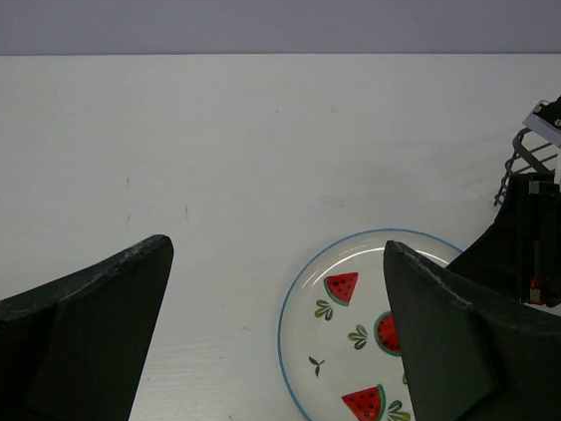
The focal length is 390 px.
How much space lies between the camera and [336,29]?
2.057ft

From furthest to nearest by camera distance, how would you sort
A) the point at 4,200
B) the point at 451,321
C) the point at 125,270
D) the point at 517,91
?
1. the point at 517,91
2. the point at 4,200
3. the point at 125,270
4. the point at 451,321

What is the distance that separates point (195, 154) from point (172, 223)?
109mm

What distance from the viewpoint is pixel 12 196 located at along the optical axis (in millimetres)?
454

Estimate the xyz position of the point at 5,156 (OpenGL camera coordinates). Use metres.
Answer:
(-0.341, 0.067, -0.489)

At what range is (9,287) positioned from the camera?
38.9cm

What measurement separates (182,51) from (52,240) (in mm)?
371

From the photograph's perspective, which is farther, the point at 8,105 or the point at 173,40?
the point at 173,40

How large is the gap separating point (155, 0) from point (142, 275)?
568 mm

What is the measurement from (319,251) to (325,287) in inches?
1.80

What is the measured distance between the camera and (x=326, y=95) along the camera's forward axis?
1.928 ft

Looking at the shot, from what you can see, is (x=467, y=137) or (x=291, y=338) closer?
(x=291, y=338)

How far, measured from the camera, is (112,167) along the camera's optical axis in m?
0.485

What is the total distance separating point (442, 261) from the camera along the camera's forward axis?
0.423m

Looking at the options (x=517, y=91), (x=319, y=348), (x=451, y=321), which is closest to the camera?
(x=451, y=321)

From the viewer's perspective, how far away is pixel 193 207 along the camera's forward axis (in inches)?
17.93

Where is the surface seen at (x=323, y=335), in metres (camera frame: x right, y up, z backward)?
(0.041, -0.118, -0.370)

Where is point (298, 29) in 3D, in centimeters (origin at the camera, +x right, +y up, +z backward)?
(2.9, 29.1, -62.2)

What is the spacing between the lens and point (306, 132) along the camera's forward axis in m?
0.538

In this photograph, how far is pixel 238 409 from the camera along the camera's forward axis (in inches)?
13.18

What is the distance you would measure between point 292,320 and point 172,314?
11.5cm

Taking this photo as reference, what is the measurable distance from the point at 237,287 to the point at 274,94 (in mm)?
314

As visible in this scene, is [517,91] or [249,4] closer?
[249,4]
